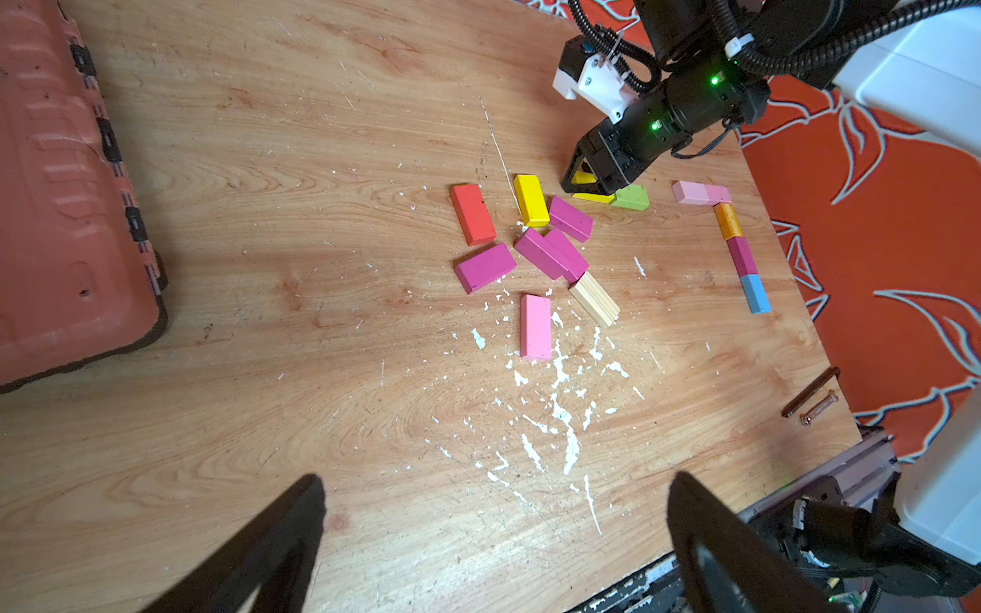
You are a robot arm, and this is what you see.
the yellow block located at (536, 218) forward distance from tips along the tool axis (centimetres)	32.4
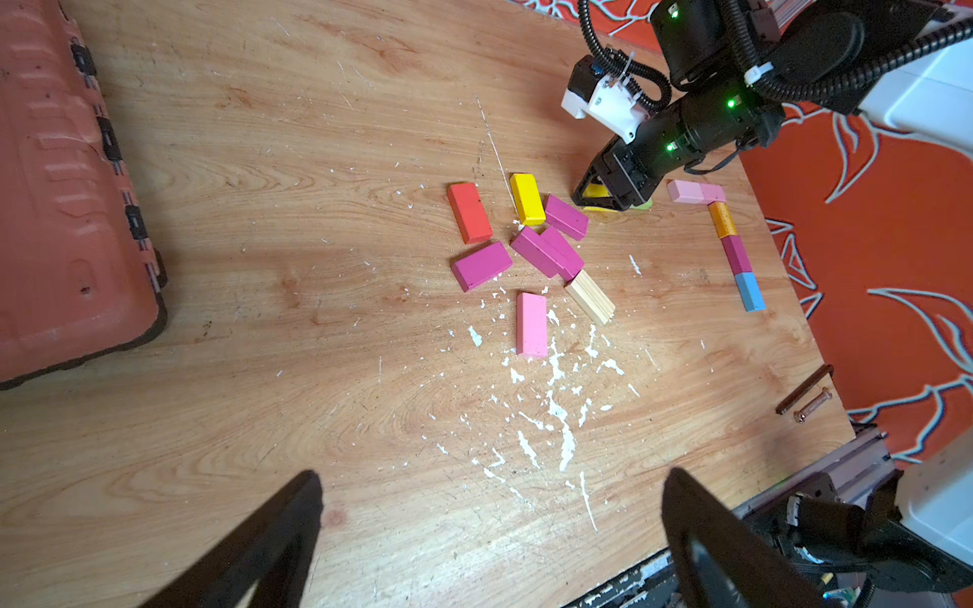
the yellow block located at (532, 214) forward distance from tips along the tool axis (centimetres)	32.5
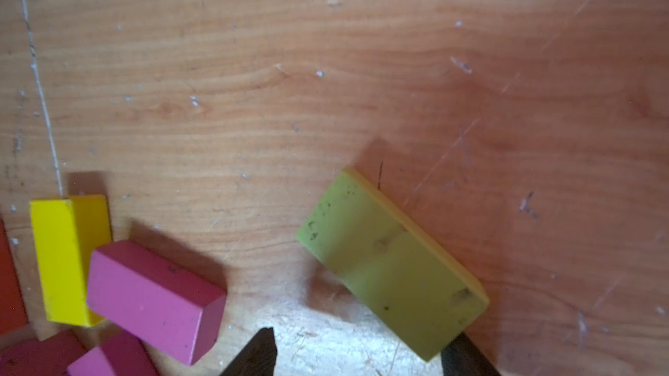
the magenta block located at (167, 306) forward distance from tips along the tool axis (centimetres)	1.5
